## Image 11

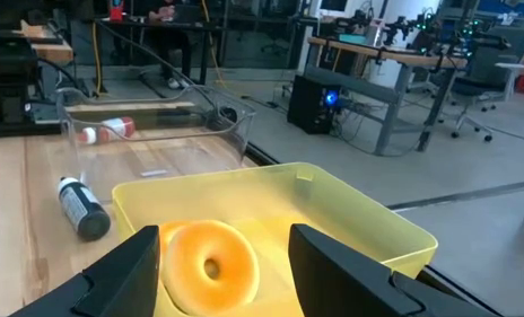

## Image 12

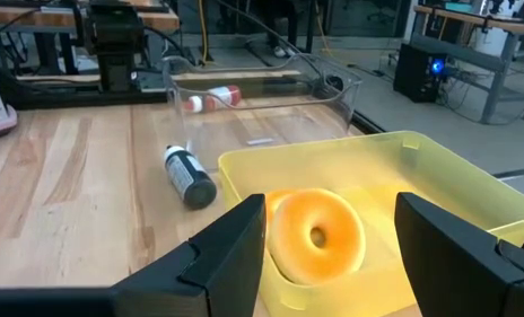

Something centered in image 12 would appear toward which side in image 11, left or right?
left
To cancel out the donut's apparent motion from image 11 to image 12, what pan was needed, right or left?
right
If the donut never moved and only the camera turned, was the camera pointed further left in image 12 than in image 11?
yes
